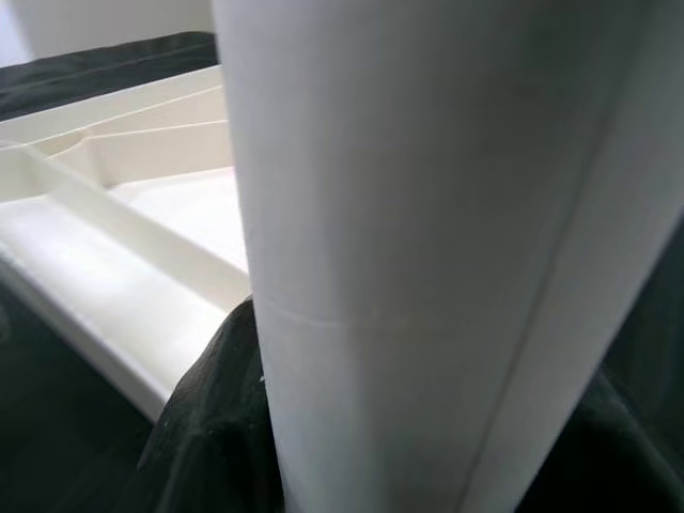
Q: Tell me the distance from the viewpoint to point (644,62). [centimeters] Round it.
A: 4
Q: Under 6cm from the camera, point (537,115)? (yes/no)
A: Yes
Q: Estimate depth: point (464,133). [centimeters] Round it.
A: 5
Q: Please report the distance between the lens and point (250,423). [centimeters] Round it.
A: 6
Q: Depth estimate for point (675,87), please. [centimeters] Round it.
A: 5
